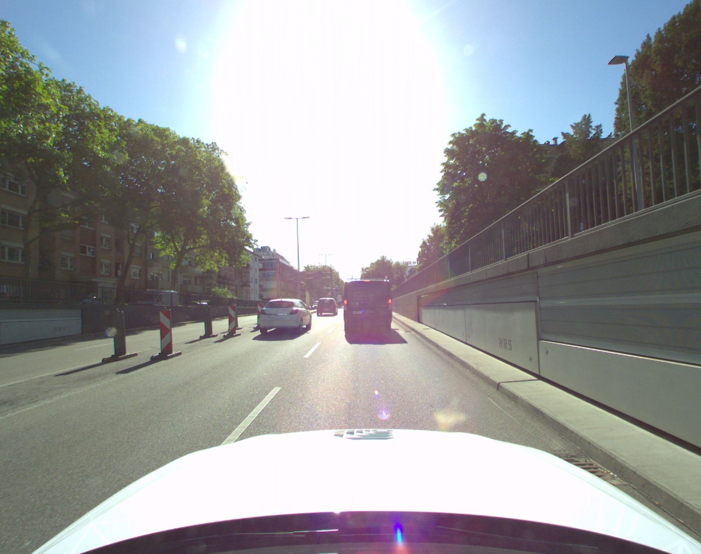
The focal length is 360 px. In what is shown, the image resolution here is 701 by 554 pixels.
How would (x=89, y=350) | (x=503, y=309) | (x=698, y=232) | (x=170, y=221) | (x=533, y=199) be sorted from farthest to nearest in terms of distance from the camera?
(x=170, y=221) → (x=89, y=350) → (x=503, y=309) → (x=533, y=199) → (x=698, y=232)

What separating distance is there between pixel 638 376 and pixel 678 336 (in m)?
0.62

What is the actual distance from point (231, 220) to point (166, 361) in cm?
3401

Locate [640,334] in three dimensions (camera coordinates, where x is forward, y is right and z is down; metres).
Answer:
(3.53, 2.91, 0.57)

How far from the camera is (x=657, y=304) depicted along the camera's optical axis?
3.32 metres

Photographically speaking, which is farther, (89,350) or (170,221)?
(170,221)

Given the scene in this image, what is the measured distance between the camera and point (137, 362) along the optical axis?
28.4ft

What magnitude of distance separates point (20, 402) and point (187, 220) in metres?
27.7

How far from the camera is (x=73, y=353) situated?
11.7m

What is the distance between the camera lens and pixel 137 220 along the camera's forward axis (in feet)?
90.2

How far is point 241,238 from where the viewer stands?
47184mm

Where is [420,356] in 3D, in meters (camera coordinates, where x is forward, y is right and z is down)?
(8.89, 1.76, 1.97)

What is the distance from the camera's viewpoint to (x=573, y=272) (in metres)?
4.64

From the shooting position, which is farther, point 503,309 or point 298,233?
point 298,233

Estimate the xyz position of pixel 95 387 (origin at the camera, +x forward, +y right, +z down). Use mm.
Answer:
(6212, -4349, 1873)

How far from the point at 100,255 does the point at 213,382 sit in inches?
1583

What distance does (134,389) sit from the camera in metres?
5.97

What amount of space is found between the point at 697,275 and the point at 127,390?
7438mm

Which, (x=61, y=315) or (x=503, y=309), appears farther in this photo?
(x=61, y=315)

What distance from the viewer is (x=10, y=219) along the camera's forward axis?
3145 centimetres

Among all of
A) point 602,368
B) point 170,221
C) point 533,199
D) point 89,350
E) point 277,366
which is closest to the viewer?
point 602,368

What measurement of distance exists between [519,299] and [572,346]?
1733 millimetres

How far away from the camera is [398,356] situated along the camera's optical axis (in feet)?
29.0
